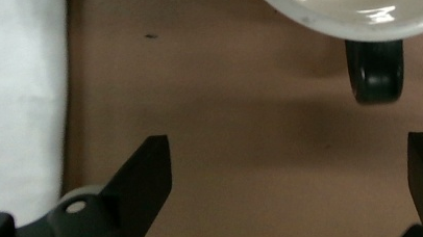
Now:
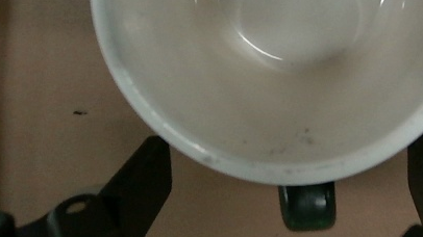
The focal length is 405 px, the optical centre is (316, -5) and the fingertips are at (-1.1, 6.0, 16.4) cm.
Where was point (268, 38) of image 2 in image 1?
out of view
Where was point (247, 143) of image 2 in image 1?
[335, 10]
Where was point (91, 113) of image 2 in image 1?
[160, 37]
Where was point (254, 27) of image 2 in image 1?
out of view
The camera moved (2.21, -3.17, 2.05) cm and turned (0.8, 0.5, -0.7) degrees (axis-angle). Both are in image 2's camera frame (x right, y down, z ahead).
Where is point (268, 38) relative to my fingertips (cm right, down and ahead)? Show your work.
In image 1: out of view, so can't triangulate
Estimated depth ≈ 17.5 cm
Right of the camera = (x − centre x) × depth ÷ focal length = (268 − 316) × 17.5 ÷ 405 = -2.1 cm
Down from the camera = (y − centre y) × depth ÷ focal length = (38 − (-5)) × 17.5 ÷ 405 = 1.9 cm
Offset = (right, down, depth) − fingertips = (-2.1, 1.9, 17.5) − (-1.1, 6.0, 16.4) = (-1.0, -4.1, 1.1) cm
Would the fingertips close on that exact spot? no
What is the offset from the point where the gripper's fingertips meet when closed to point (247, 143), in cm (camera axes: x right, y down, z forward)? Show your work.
In image 1: (335, 10)
Lens distortion: small
Without the rotation = (335, 10) rotated by (-0.8, -0.5, 0.7) degrees = (331, 16)
Disparity in y = 16 − 143 = -127 px
Pixels from centre = 16 − (-5) = 21 px
Depth = (focal length × move down − pixels from centre × move ahead) ÷ disparity = (405 × (-3.17) − 21 × 2.05) ÷ (-127) = (-1283.85 − 43.05) ÷ (-127) = -1326.9 ÷ (-127) = 10.4 cm
Right of the camera = (x − centre x) × depth ÷ focal length = (247 − 316) × 10.4 ÷ 405 = -1.8 cm
Down from the camera = (y − centre y) × depth ÷ focal length = (143 − (-5)) × 10.4 ÷ 405 = 3.8 cm
Offset = (right, down, depth) − fingertips = (-1.8, 3.8, 10.4) − (-1.1, 6.0, 16.4) = (-0.7, -2.2, -6.0) cm
Would the fingertips close on that exact spot? no
